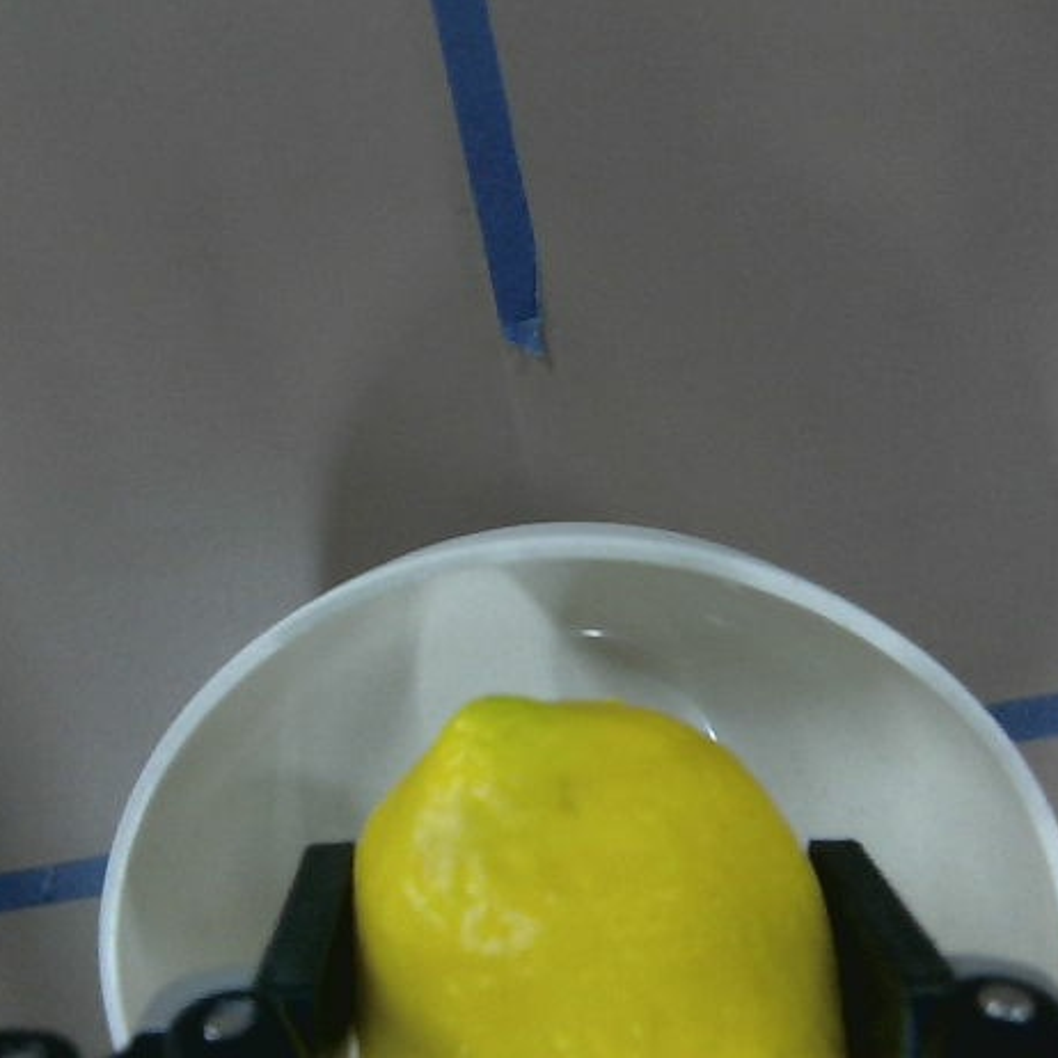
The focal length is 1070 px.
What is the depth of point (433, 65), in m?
0.196
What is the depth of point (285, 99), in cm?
19.9
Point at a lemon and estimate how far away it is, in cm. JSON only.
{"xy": [585, 887], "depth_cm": 12.9}
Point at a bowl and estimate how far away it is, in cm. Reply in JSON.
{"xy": [871, 747], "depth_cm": 21.7}
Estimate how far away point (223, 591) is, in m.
0.225
